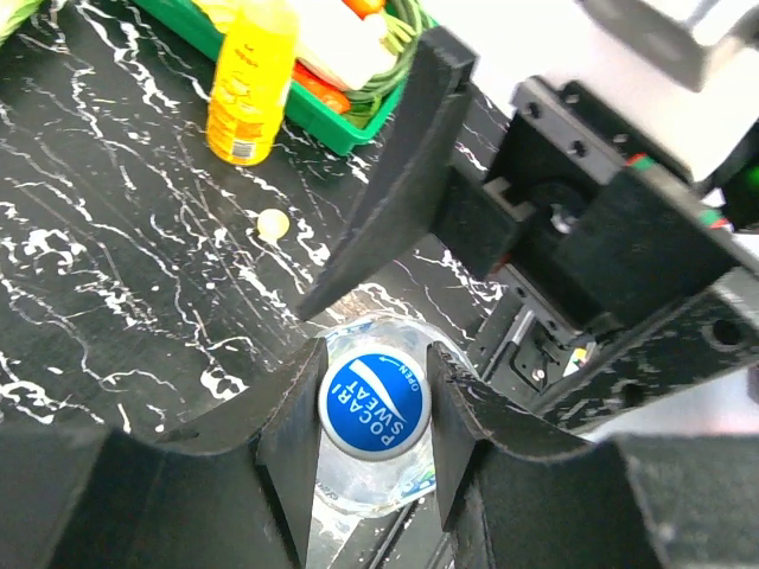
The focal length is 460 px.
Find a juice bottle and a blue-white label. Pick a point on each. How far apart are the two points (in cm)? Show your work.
Juice bottle: pixel (256, 59), depth ≈ 37.2 cm
Blue-white label: pixel (375, 397), depth ≈ 11.8 cm
Difference across the image ≈ 23.6 cm
Depth difference = 37.2 − 11.8 = 25.4 cm
Total distance = √(difference across the image² + depth difference²) = √(23.6² + 25.4²) = 34.7 cm
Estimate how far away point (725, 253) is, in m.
0.120
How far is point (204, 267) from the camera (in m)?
0.452
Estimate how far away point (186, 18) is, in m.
0.483
